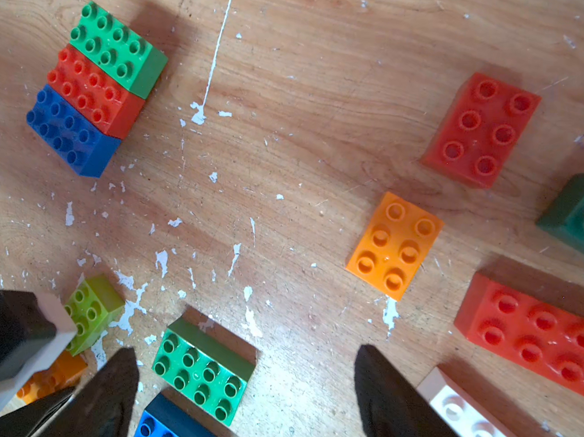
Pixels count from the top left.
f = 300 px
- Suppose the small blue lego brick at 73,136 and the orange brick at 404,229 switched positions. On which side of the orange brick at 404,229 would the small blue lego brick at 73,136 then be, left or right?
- Right.
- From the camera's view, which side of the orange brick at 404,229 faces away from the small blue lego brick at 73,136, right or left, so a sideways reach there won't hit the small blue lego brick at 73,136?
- Right.
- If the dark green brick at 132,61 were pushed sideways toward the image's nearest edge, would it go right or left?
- Left.
